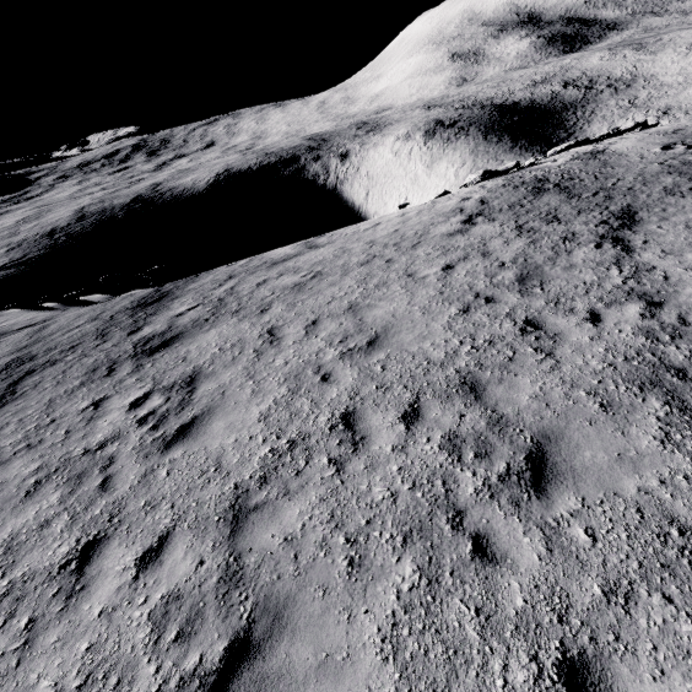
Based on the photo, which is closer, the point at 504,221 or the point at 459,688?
the point at 459,688

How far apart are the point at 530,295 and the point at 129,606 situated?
8.80 meters

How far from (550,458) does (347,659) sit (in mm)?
3347

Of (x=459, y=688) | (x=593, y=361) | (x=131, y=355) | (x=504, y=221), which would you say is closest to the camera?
(x=459, y=688)

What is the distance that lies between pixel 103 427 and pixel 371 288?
7.02m

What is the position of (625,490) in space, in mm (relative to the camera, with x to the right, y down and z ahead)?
(3181, 1656, 4504)

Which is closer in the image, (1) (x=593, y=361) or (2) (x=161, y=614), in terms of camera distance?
(2) (x=161, y=614)

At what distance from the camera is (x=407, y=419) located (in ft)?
20.2

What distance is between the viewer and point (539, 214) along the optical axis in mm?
12872

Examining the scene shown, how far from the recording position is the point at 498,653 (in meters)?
3.43

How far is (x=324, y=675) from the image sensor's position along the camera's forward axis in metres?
3.52

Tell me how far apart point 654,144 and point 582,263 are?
1263 centimetres

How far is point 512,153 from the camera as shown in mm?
69741

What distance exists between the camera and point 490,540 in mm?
4299

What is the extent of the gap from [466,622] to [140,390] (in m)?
7.71

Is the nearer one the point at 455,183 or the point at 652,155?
the point at 652,155

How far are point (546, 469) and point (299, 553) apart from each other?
322 cm

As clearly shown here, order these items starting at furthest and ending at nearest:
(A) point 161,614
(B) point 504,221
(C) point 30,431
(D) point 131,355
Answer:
1. (B) point 504,221
2. (D) point 131,355
3. (C) point 30,431
4. (A) point 161,614

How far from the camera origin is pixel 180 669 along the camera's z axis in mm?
3773

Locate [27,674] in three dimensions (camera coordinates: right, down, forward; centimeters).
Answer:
(-343, 354, 399)

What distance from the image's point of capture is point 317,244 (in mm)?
15974

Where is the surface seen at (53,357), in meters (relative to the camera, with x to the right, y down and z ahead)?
(-8.49, 0.36, 11.15)

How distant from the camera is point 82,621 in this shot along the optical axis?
4373mm
